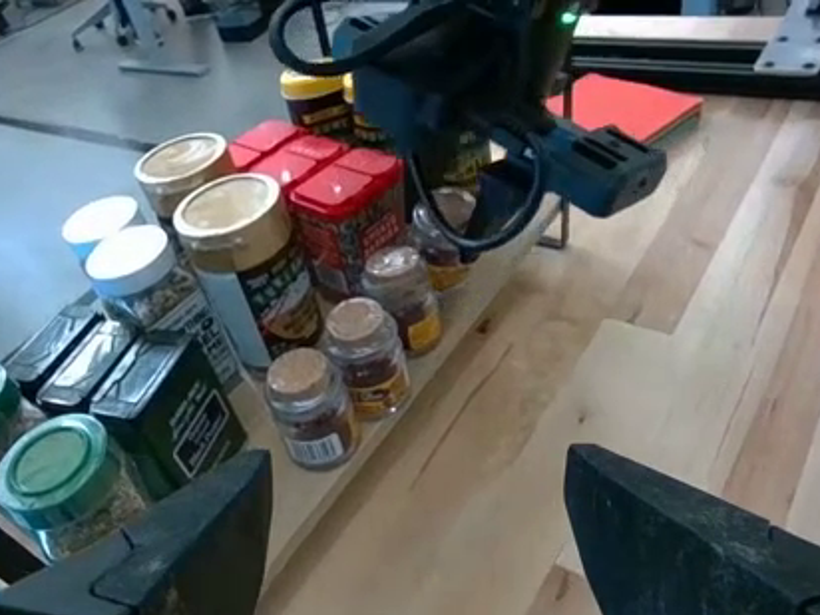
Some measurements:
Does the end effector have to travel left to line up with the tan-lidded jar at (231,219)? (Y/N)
Y
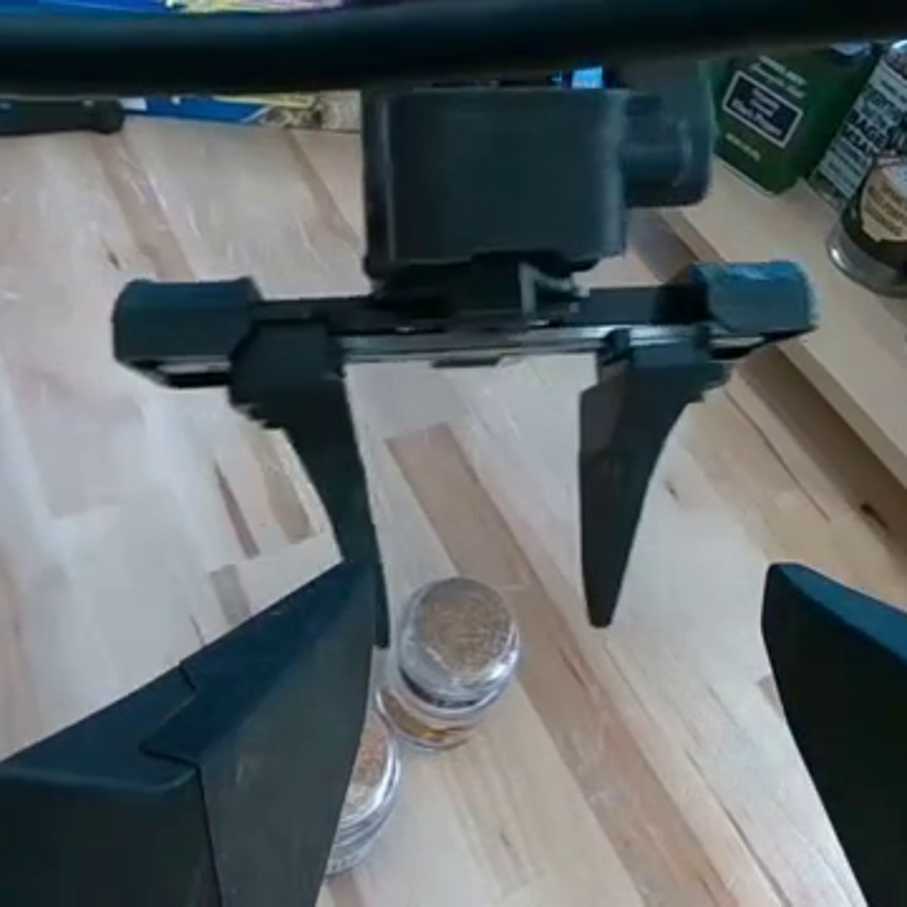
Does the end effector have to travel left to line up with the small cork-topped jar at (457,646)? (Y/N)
Y
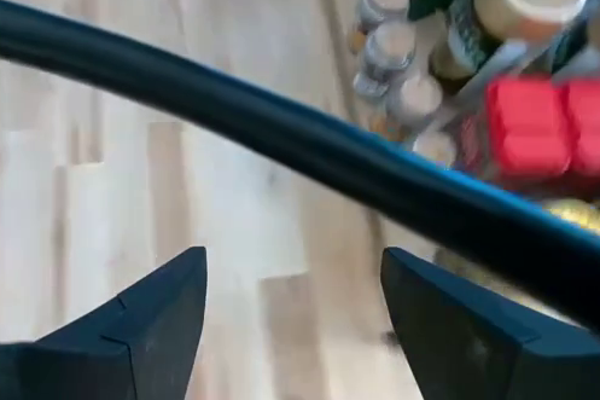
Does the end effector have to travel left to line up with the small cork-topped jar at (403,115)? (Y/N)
N
